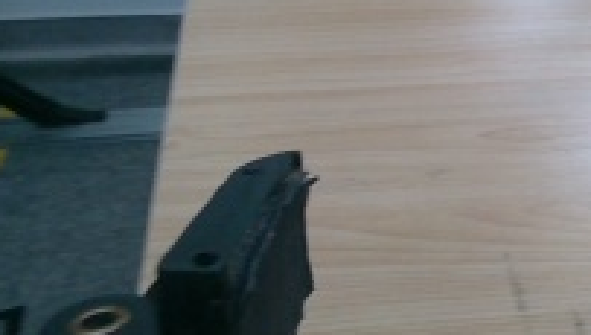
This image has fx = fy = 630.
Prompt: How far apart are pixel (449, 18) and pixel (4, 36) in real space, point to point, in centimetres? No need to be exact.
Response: Roughly 128 centimeters.

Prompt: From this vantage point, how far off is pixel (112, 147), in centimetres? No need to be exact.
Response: Roughly 122 centimeters.

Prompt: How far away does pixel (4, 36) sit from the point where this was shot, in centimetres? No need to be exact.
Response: Roughly 145 centimeters.

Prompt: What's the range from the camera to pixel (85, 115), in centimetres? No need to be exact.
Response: Roughly 127 centimeters.

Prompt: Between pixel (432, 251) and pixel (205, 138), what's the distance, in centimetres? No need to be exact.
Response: Roughly 13 centimeters.

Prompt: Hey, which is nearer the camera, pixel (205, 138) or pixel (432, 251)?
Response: Pixel (432, 251).

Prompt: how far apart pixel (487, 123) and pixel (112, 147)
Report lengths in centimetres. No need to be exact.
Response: Roughly 99 centimeters.

